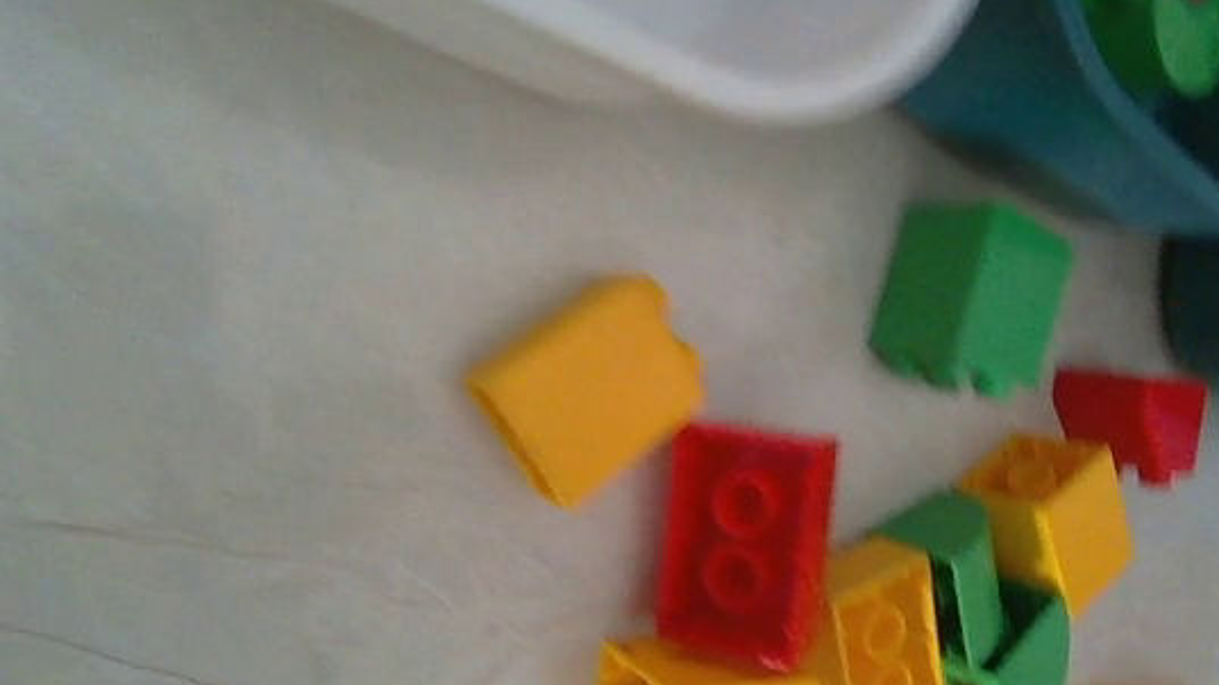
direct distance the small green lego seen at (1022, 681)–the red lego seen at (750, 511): 10.1 cm
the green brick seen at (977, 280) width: 4.3 cm
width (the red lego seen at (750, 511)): 3.4 cm
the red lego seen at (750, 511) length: 4.9 cm
